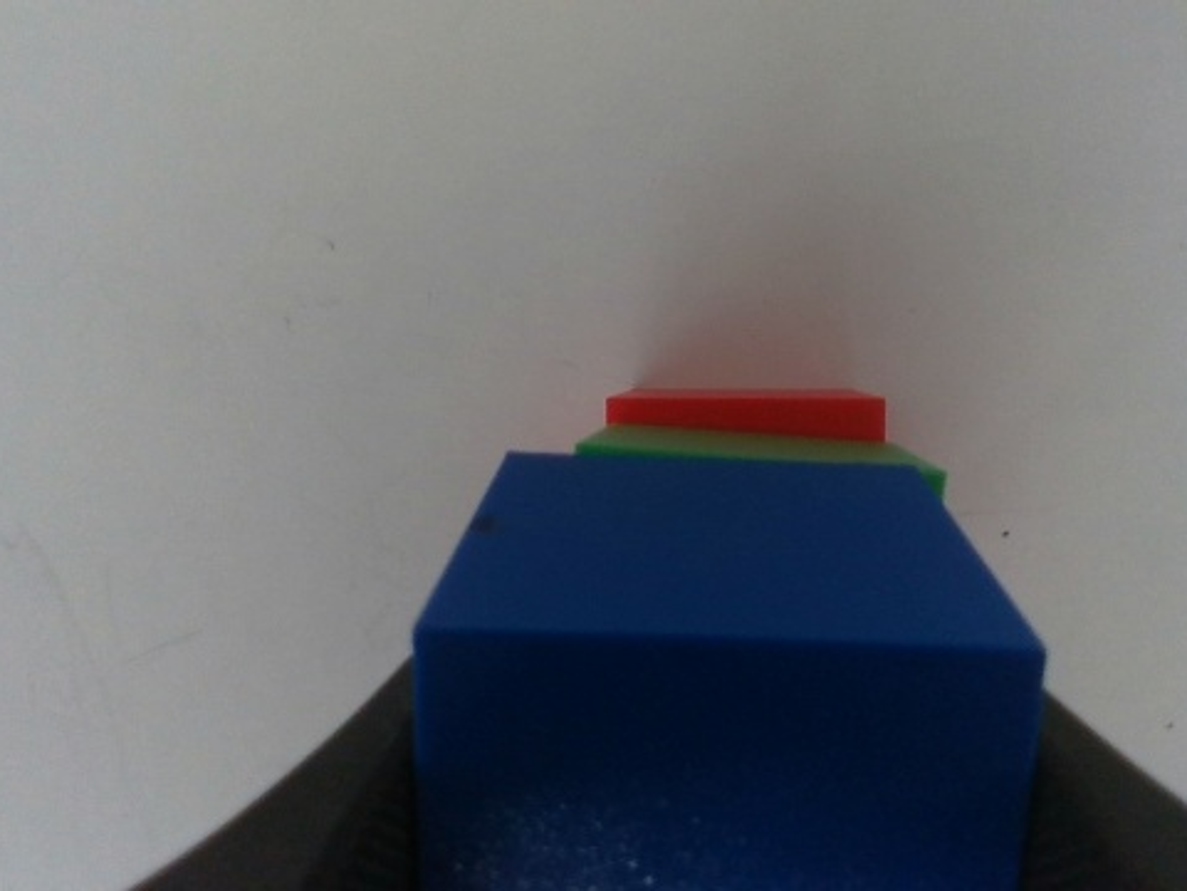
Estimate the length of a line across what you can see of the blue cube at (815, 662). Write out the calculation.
Real size ≈ 5.5 cm
Endpoints: (414, 662), (1044, 662)
Apparent size = 1044 - 414 = 630 px
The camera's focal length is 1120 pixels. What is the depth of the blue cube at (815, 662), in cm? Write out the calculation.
Distance = focal length · real size / apparent size = 1120 · 5.5 / 630 = 9.8 cm
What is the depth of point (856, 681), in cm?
9.9
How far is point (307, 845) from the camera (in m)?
0.08
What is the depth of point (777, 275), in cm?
24.2
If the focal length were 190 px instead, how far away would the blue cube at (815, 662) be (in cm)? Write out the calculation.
Distance = focal length · real size / apparent size = 190 · 5.5 / 630 = 1.7 cm
